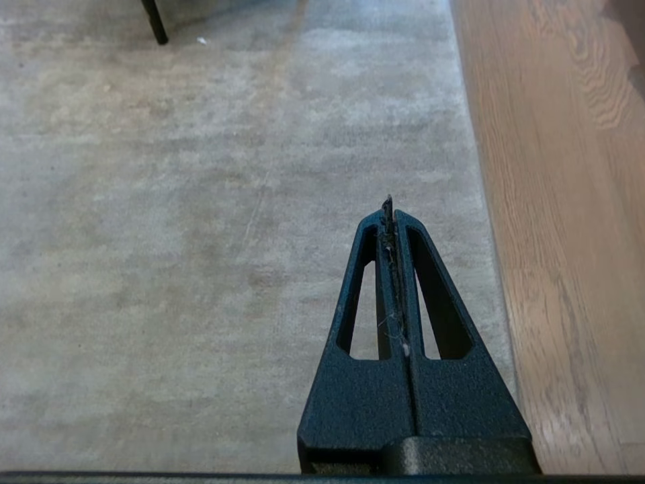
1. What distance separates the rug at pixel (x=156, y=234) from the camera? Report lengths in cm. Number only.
88.0
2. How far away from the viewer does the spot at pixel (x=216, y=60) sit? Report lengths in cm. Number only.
108.3
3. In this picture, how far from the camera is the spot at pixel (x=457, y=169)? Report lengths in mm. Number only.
879
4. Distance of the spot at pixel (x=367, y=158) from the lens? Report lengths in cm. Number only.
91.3
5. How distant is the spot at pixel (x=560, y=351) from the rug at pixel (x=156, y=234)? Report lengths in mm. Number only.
778
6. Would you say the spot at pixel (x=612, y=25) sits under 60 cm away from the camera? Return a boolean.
false
